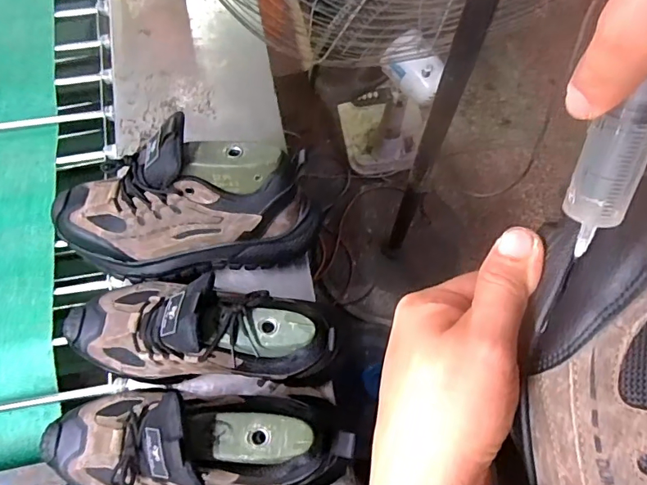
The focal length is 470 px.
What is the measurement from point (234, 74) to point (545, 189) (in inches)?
44.02

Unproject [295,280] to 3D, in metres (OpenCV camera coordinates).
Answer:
(-0.037, 0.049, 0.602)

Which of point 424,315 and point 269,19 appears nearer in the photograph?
point 424,315

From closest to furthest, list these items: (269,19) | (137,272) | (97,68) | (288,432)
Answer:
(288,432) → (137,272) → (97,68) → (269,19)

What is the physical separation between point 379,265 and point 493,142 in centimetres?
57.1

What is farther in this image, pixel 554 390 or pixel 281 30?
pixel 281 30

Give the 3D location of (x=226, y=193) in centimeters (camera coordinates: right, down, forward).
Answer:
(-10.4, -5.3, 50.0)

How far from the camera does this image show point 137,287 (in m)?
0.527

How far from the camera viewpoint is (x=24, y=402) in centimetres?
58.4

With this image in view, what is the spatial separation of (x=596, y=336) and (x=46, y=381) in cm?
63.8

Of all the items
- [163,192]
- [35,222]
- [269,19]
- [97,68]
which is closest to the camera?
[163,192]

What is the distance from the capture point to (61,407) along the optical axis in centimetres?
59.5

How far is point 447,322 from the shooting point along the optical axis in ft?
0.677

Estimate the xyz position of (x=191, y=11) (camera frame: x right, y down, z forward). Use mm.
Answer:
(-214, -374, 750)

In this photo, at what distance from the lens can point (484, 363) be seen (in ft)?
0.608

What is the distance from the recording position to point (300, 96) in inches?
60.65

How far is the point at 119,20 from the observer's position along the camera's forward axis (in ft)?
2.387

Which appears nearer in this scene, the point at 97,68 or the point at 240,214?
the point at 240,214

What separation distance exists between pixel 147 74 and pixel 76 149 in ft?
0.540

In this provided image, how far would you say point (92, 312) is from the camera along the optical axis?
508 millimetres

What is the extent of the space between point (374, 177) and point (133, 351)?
1088 millimetres

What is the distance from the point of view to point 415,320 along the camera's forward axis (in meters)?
0.211

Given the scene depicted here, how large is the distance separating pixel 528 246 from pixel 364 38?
99.2 centimetres
